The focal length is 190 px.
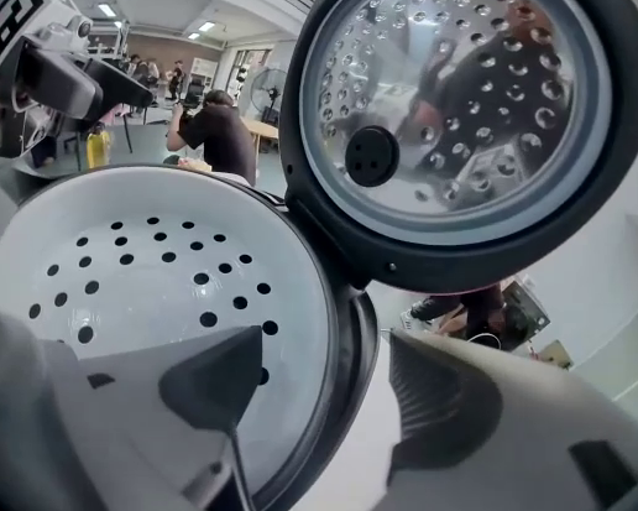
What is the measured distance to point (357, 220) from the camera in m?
0.139

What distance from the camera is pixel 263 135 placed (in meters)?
1.288

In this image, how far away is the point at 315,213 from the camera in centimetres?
16.0

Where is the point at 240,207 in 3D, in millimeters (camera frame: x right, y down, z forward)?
(-77, -46, 172)

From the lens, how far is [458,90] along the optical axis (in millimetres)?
66

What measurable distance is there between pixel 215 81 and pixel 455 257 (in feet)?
26.662

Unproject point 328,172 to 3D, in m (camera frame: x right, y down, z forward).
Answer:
(0.008, -0.071, 0.151)

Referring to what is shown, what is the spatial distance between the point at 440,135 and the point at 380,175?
0.159ft

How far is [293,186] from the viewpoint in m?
0.177

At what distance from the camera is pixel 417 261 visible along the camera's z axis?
0.110 meters

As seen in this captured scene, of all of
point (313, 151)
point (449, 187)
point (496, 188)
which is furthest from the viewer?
point (313, 151)

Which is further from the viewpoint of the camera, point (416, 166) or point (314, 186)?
point (314, 186)

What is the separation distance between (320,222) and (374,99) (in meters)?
0.106

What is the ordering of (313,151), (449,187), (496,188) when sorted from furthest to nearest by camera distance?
(313,151) → (449,187) → (496,188)

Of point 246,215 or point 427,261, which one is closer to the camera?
point 427,261

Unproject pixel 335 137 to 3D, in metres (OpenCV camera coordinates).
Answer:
(0.014, -0.100, 0.141)

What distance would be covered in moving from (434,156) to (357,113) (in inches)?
2.79

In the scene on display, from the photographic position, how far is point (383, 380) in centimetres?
28.5

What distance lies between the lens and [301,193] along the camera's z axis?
0.170 metres

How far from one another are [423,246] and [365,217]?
1.89 inches

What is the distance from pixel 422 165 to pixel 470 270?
71 mm

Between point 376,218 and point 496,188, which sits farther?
point 376,218

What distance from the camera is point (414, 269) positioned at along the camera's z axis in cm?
11.3
